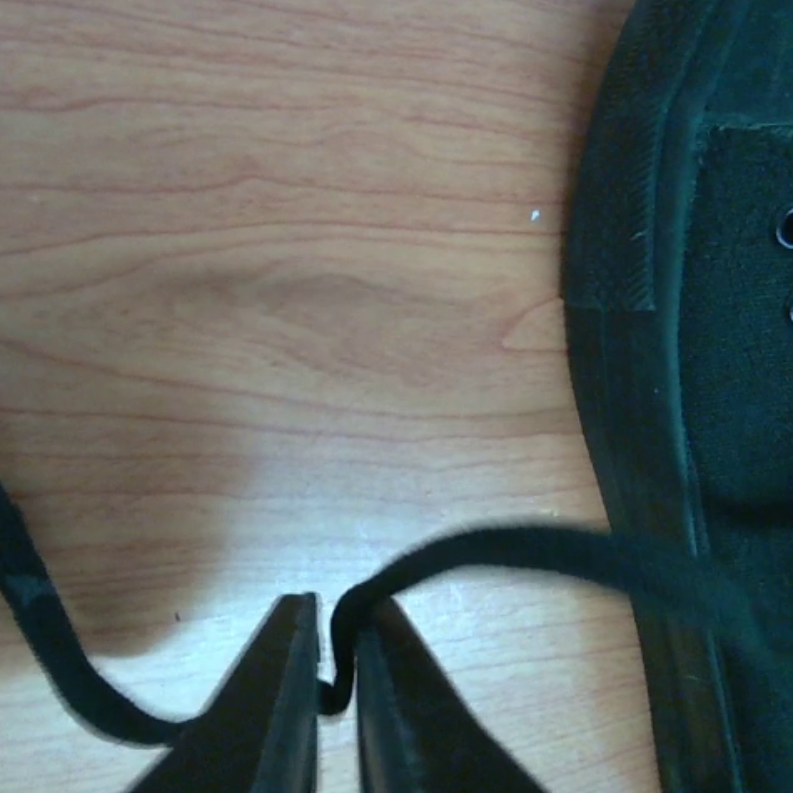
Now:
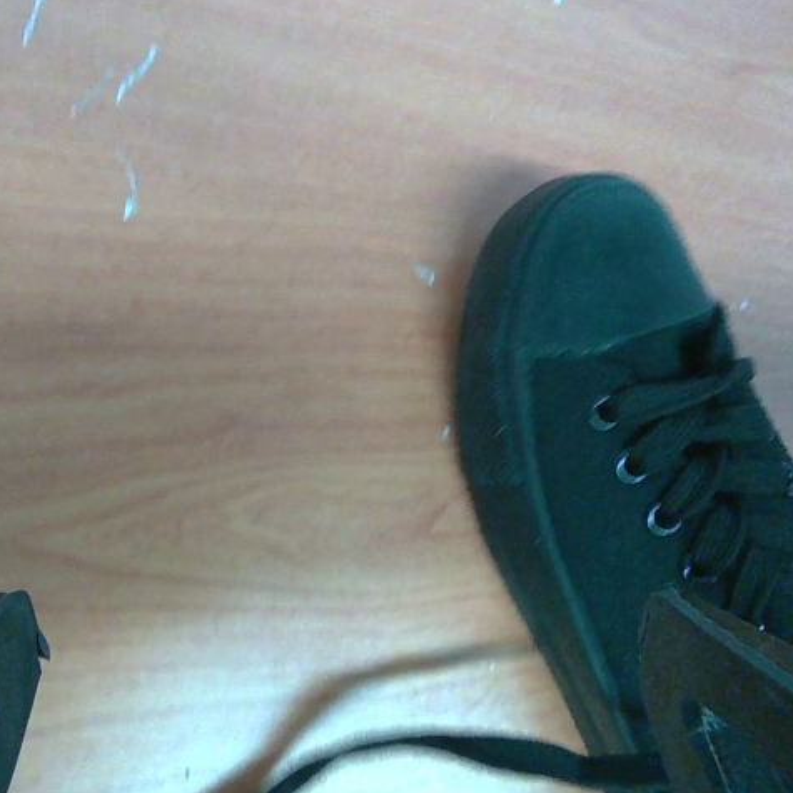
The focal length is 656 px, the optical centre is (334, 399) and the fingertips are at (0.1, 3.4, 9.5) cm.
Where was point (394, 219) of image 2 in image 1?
out of view
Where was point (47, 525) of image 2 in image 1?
out of view
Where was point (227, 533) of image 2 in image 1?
[235, 323]
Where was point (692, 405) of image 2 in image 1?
out of view
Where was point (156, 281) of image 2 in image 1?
out of view
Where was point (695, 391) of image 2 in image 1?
out of view
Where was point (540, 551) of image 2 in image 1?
[654, 406]
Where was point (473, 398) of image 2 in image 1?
[608, 181]
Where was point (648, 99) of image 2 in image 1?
out of view
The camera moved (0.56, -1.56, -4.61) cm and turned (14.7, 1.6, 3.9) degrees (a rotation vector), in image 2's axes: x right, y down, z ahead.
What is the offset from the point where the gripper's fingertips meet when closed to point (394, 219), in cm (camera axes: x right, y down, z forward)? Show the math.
In image 1: out of view, so can't triangulate
Depth ≈ 20.7 cm
Right of the camera = (x - centre x) · depth / focal length = (394 - 334) · 20.7 / 656 = 1.9 cm
Down from the camera = (y - centre y) · depth / focal length = (219 - 399) · 20.7 / 656 = -5.7 cm
Offset = (right, down, depth) - fingertips = (1.9, -5.7, 20.7) - (0.1, 3.4, 9.5) = (1.8, -9.1, 11.2) cm
Would closing now pinch that exact spot? no
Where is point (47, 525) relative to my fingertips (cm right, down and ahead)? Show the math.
In image 1: out of view, so can't triangulate
Depth ≈ 15.7 cm
Right of the camera = (x - centre x) · depth / focal length = (47 - 334) · 15.7 / 656 = -6.9 cm
Down from the camera = (y - centre y) · depth / focal length = (525 - 399) · 15.7 / 656 = 3.0 cm
Offset = (right, down, depth) - fingertips = (-6.9, 3.0, 15.7) - (0.1, 3.4, 9.5) = (-7.0, -0.4, 6.2) cm
Would closing now pinch that exact spot? no
